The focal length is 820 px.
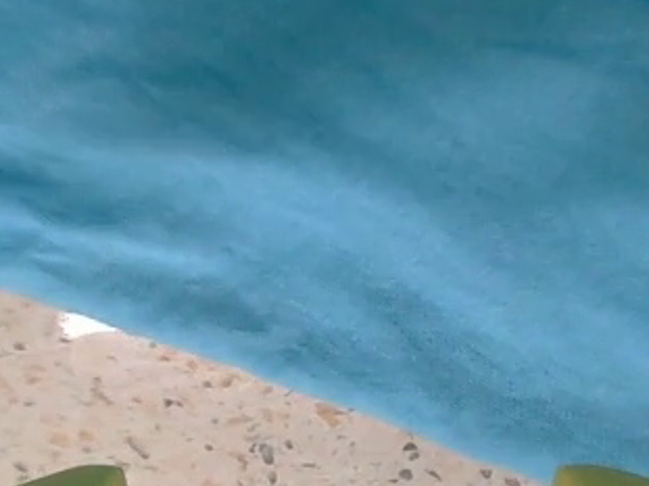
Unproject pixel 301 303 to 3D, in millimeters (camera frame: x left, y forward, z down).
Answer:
(4, 144, 10)

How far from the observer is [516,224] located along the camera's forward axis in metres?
0.132

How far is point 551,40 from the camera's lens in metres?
0.117

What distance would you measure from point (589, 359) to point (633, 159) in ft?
0.124

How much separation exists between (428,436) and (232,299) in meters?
0.045

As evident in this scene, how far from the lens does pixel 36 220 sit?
0.472ft

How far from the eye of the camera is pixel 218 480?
0.168 metres

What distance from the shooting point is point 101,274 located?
14.7 cm

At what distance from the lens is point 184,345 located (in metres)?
0.153

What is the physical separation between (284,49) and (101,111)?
33 millimetres

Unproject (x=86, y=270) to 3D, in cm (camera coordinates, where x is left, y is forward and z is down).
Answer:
(4.3, 14.7, 0.5)

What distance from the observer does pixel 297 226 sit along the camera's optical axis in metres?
0.137

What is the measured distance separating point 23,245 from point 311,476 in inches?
2.79

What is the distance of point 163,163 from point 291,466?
0.067 metres

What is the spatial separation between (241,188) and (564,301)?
0.187ft

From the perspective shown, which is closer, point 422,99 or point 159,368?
point 422,99

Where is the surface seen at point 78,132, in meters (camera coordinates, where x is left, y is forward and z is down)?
(0.041, 0.134, -0.018)

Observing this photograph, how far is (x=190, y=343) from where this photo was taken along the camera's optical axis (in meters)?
0.152

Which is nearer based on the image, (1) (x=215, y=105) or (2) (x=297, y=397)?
(1) (x=215, y=105)

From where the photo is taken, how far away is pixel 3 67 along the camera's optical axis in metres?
0.131

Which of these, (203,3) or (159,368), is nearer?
(203,3)
